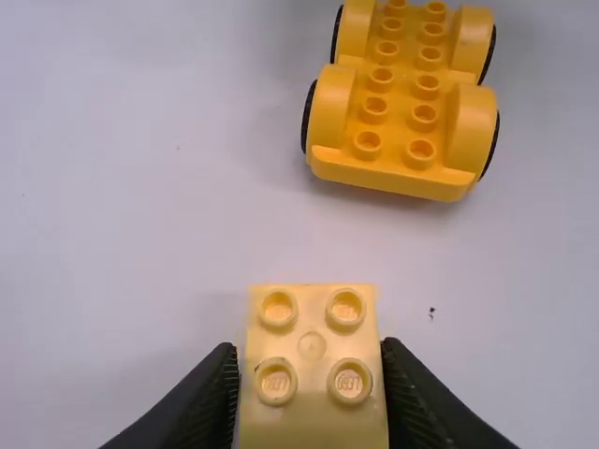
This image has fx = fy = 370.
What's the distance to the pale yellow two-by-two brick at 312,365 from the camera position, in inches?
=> Close to 3.3 in.
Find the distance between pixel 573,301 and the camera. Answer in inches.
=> Somewhere near 4.4 in.
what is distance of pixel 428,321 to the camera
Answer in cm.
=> Around 10.9 cm.
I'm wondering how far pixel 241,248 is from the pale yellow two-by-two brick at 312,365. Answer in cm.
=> It comes to 5.0 cm.
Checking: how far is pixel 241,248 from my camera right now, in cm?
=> It's 12.1 cm away.
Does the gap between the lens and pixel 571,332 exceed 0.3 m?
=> No
